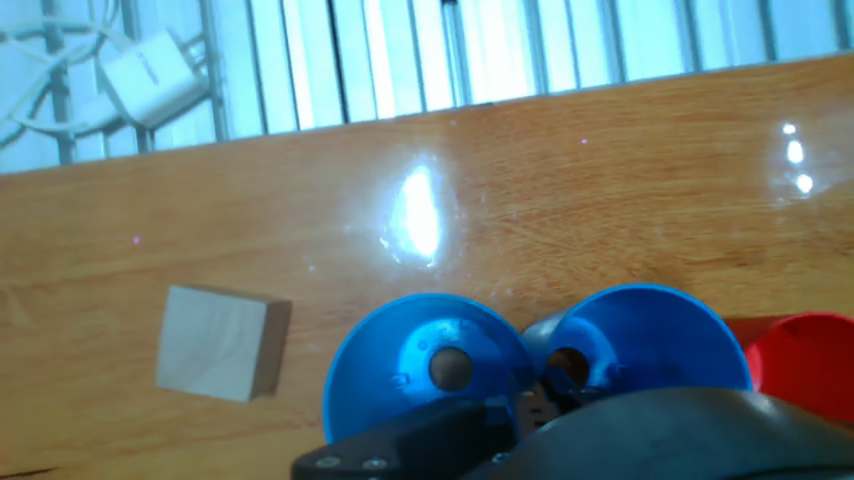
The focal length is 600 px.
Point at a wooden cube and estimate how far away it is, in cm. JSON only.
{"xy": [223, 332], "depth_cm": 28.9}
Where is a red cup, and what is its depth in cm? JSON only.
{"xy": [798, 346], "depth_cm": 30.4}
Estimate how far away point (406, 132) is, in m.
0.345
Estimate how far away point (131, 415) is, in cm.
33.8
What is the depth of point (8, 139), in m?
0.343
